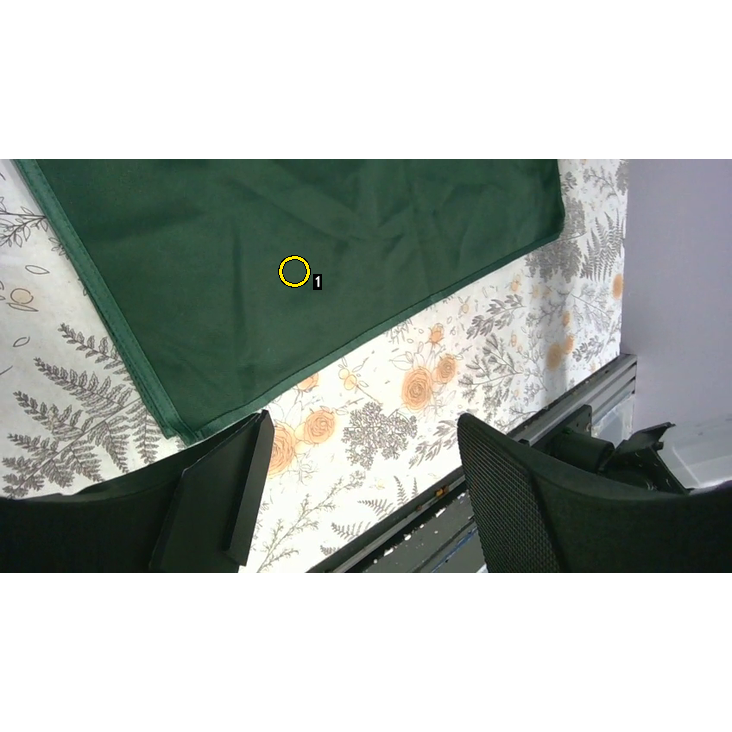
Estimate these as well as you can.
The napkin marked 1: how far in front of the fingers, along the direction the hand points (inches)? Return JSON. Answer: {"answer_in": 5.2}
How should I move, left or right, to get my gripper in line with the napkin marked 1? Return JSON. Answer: {"answer": "left"}
